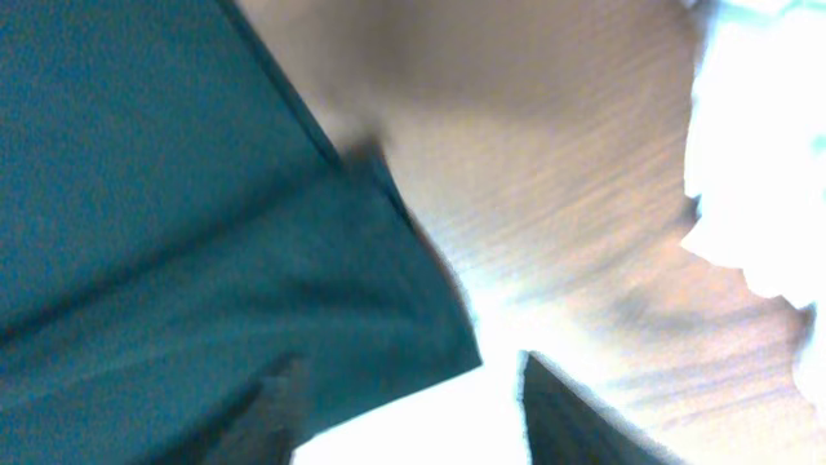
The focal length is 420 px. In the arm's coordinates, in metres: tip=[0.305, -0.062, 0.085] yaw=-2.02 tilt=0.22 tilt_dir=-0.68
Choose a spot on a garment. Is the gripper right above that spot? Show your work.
Garment: at (213, 251)
Going straight down, the gripper lands at: (398, 255)
Gap right in the picture ~ -0.088 m
Gap up in the picture ~ 0.002 m
Picture right, in the arm's axes = (cos(yaw), sin(yaw)) = (cos(-2.02), sin(-2.02)) = (-0.434, -0.901)
Picture up, in the arm's axes = (-sin(yaw), cos(yaw)) = (0.901, -0.434)
Move = gap right * picture right + gap up * picture up = -0.088 * (-0.434, -0.901) + 0.002 * (0.901, -0.434) = (0.040, 0.078) m
New position = tip + move = (0.305, -0.062) + (0.040, 0.078) = (0.345, 0.016) m
Distance to move = sqrt(0.040**2 + 0.078**2) = 0.088 m
Lined up (within 0.02 m)? 0.088 >= 0.02, so no
